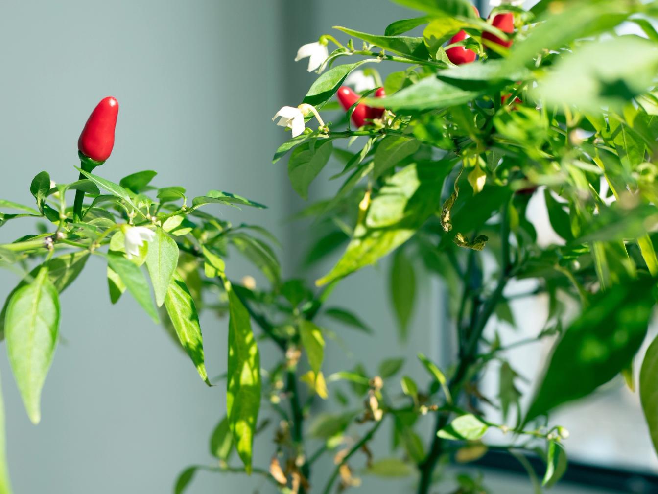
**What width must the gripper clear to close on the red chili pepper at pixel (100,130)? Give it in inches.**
0.4in

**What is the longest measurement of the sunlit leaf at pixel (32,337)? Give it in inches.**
1.8in

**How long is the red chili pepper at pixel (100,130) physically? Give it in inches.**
0.9in

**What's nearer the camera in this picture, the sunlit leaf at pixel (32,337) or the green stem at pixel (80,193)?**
The sunlit leaf

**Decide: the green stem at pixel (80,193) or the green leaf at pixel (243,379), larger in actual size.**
The green leaf

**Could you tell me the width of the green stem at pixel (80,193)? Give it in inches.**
0.1in

